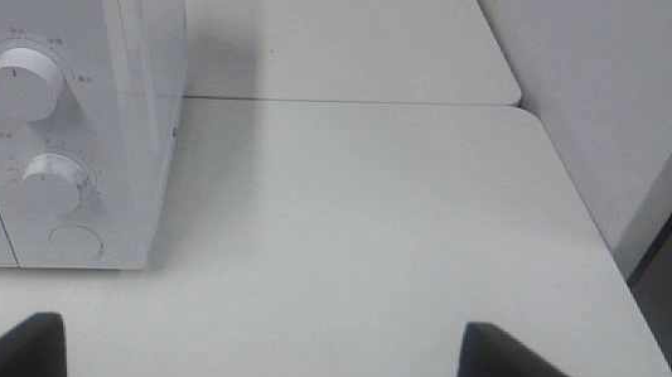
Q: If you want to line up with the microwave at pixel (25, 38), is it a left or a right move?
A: left
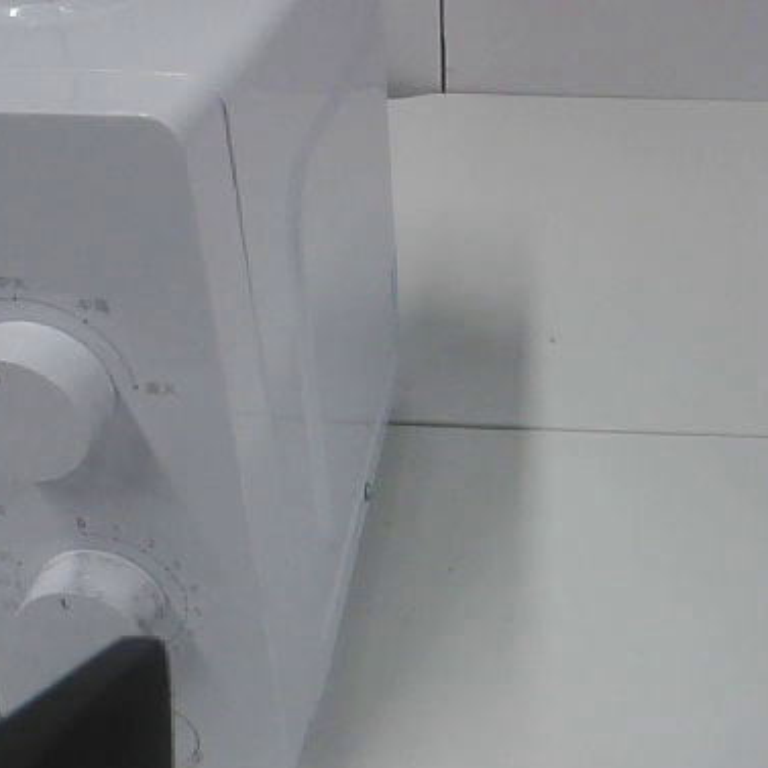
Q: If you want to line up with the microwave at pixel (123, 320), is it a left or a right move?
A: left
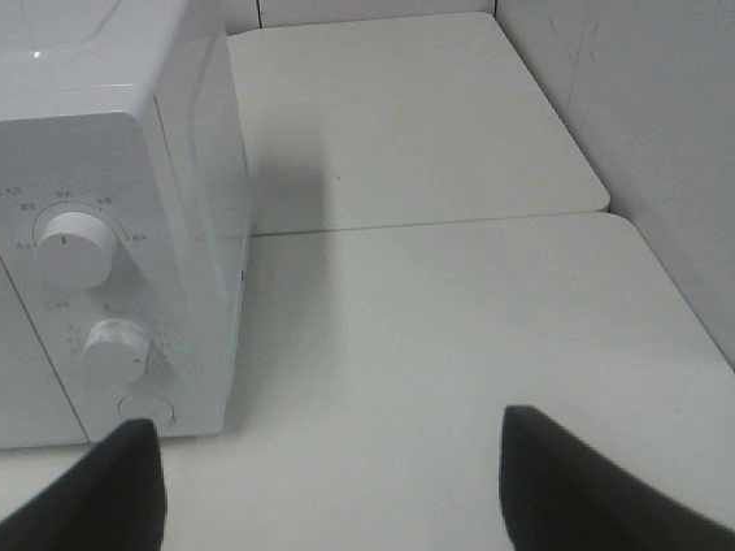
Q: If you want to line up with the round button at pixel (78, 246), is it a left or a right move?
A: left
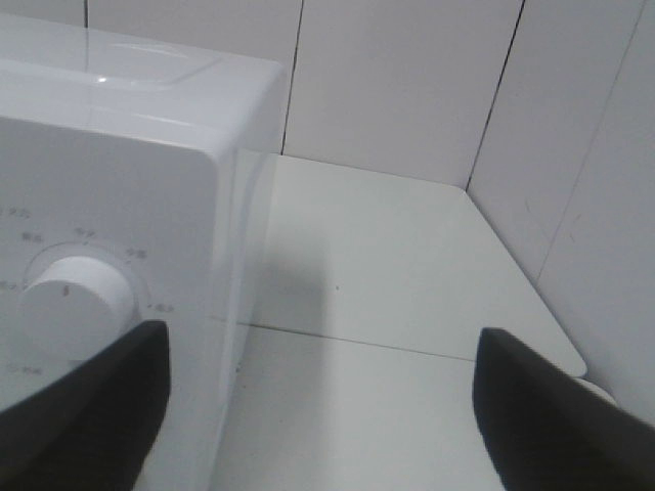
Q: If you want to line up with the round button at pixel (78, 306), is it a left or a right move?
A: left
